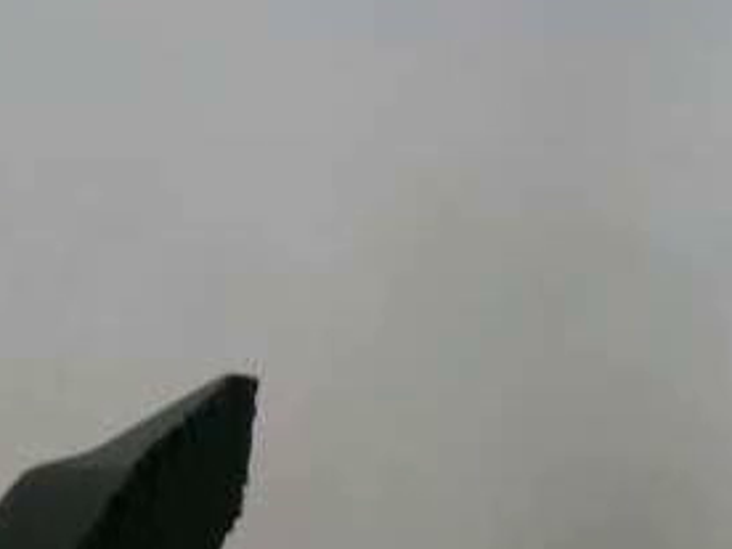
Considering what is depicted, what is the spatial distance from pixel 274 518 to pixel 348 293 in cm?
12.0

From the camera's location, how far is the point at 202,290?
558 millimetres

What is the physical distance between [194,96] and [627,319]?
0.275 meters

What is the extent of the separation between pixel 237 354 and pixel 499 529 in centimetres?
18.2

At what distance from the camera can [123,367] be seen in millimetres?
577

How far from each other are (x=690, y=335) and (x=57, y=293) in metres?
0.394

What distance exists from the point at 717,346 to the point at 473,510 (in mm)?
164

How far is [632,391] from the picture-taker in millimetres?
486

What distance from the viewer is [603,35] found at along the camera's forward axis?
47.8 cm

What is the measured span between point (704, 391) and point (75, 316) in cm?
39.2

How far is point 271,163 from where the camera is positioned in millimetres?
539

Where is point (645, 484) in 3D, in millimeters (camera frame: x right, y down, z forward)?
(166, 92, 487)

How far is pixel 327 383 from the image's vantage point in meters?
0.540

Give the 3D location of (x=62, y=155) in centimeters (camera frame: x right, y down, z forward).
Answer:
(-18.1, -5.2, 57.7)

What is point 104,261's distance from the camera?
575 millimetres

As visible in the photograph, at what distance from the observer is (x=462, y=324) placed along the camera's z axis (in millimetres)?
513

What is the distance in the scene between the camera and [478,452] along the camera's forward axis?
0.515 meters

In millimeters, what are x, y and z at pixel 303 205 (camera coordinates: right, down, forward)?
(-34, -30, 535)
